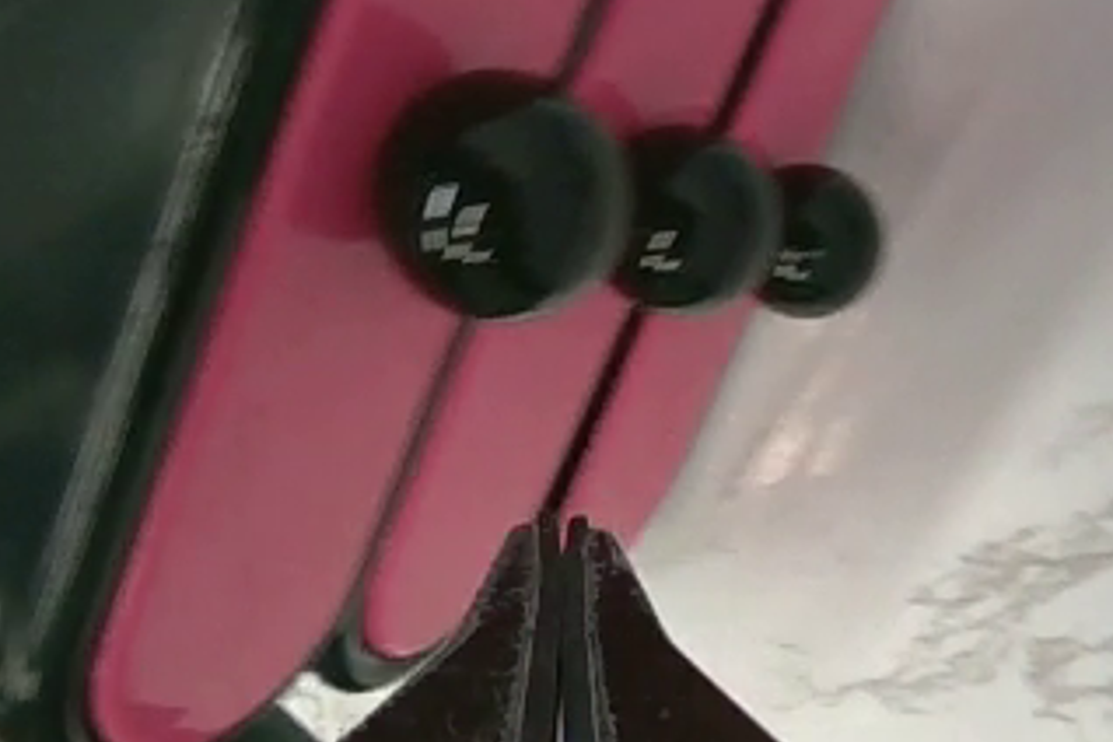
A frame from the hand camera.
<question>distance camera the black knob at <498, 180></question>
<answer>roughly 15.8 cm</answer>
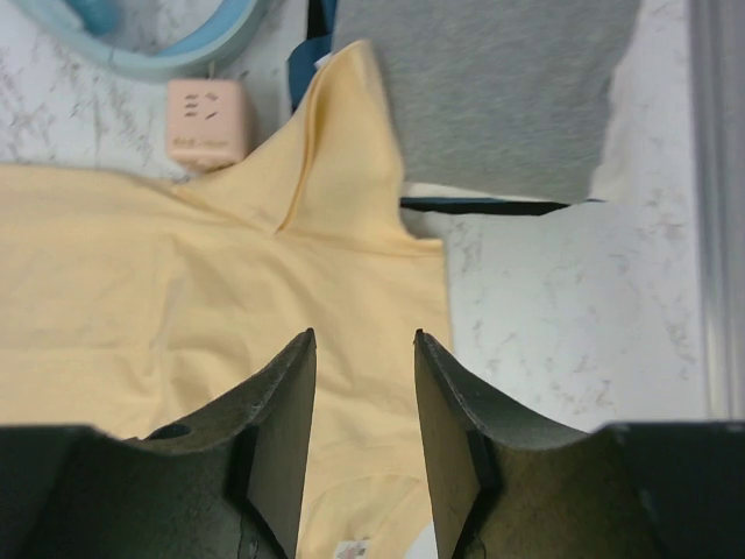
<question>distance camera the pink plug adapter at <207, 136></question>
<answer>roughly 32.5 cm</answer>
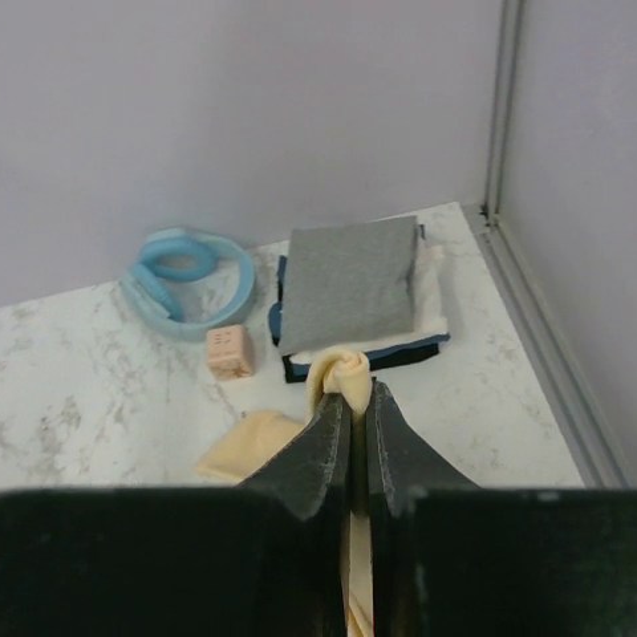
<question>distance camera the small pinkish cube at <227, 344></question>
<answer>roughly 72.5 cm</answer>
